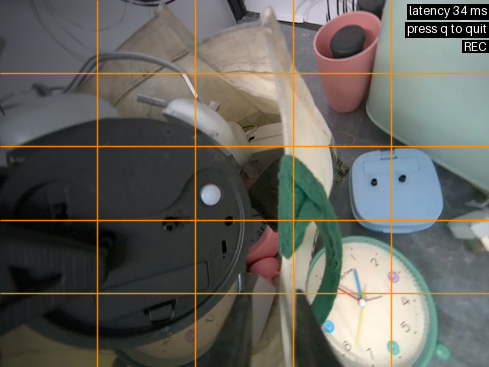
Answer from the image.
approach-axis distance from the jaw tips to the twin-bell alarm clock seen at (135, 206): 2.0cm
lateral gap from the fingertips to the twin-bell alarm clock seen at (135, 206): left: 6.6cm
